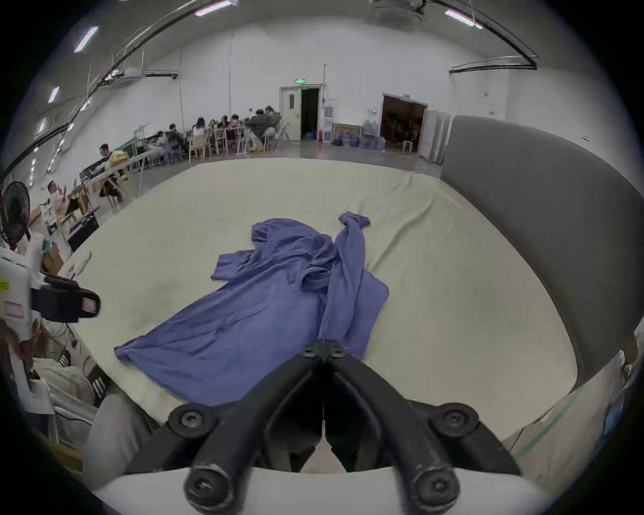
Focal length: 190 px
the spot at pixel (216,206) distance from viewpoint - 60.8 centimetres
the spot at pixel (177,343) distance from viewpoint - 23.6 centimetres
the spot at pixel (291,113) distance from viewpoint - 538.2 centimetres
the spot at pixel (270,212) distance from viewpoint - 57.3 centimetres
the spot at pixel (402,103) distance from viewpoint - 483.4 centimetres
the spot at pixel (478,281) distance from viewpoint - 36.9 centimetres
